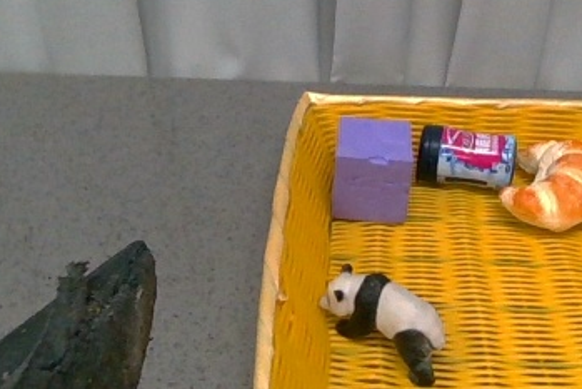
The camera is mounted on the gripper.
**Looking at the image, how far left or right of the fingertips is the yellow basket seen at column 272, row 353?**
left: 2.3 in

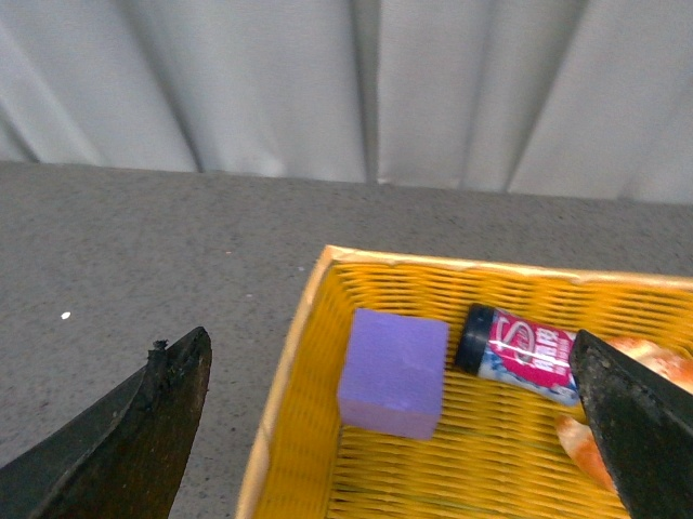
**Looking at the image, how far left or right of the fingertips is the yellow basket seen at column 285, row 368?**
left: 1.8 in

